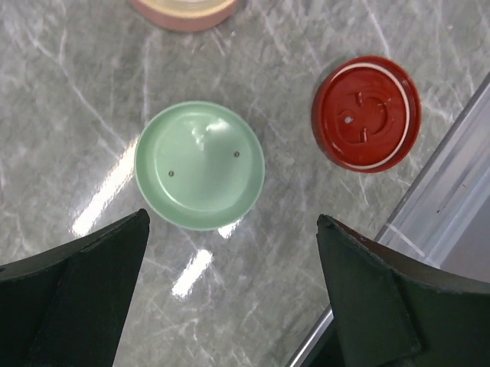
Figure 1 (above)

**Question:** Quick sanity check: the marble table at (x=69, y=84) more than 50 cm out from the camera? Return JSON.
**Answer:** {"answer": false}

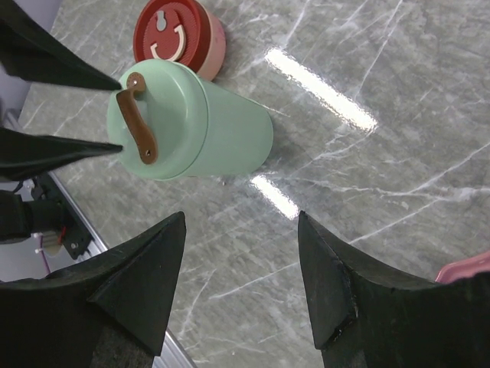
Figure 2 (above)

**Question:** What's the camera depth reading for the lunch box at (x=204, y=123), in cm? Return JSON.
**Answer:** {"answer_cm": 25.1}

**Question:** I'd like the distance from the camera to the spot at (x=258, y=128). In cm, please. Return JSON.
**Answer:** {"answer_cm": 35.0}

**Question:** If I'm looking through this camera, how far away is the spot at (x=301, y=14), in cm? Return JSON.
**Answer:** {"answer_cm": 36.6}

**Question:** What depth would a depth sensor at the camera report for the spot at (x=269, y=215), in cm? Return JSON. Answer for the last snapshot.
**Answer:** {"answer_cm": 39.7}

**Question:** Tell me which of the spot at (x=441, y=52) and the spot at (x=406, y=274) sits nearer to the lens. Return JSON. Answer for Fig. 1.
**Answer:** {"answer": "spot at (x=406, y=274)"}

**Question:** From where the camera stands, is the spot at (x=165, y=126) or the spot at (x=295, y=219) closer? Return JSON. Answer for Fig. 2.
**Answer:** {"answer": "spot at (x=165, y=126)"}

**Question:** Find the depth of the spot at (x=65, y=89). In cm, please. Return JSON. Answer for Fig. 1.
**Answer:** {"answer_cm": 26.0}

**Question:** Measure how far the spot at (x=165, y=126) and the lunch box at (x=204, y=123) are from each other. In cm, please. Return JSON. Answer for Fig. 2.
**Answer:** {"answer_cm": 3.3}

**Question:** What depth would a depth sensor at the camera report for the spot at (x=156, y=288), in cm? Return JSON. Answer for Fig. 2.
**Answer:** {"answer_cm": 10.5}

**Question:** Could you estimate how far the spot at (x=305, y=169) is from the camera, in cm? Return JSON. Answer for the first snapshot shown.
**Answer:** {"answer_cm": 31.3}

